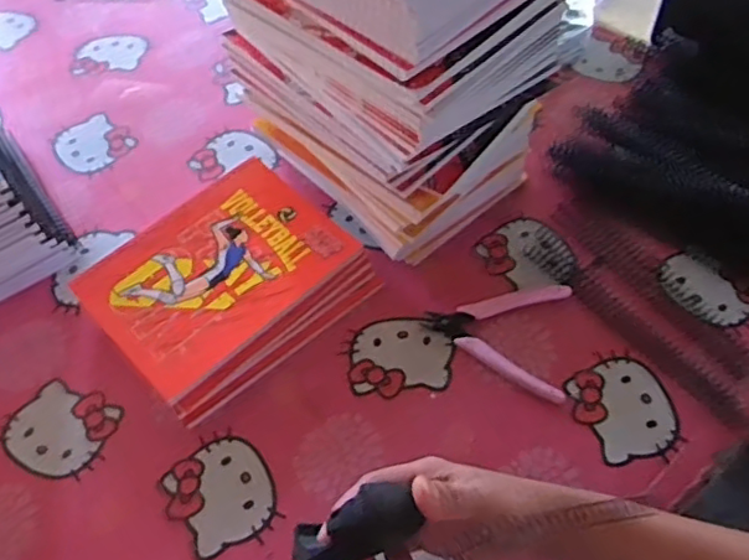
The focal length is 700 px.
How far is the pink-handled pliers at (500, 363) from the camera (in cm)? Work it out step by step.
Opposite edges: (426, 315), (565, 401)
True span across the line of sight ≈ 13.4 cm
Span in the image = √((565 − 426)² + (401 − 315)²) = 163 px
Distance = focal length × true span ÷ span in the image = 700 × 13.4 ÷ 163 = 57.5 cm
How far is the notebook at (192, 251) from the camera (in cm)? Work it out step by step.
Opposite edges: (118, 346), (304, 198)
True span across the line of sight ≈ 19.8 cm
Span in the image = √((304 − 118)² + (346 − 198)²) = 238 px
Distance = focal length × true span ÷ span in the image = 700 × 19.8 ÷ 238 = 58.2 cm
